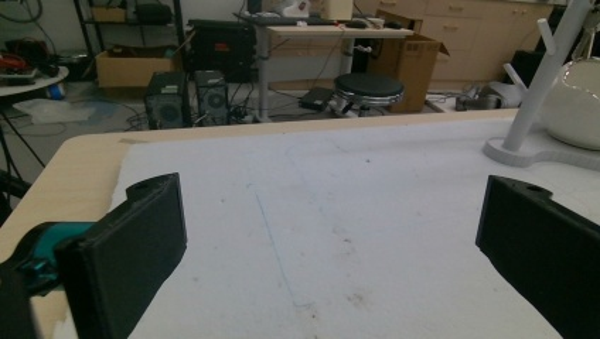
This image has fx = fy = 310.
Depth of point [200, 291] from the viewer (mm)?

208 millimetres.

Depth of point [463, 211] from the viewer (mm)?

305 millimetres.

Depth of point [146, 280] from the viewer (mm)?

67 millimetres.

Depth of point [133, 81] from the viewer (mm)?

2239 millimetres.

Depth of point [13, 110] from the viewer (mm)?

2001 millimetres.

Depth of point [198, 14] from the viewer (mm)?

2574 millimetres.

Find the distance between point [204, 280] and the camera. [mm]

216 millimetres.

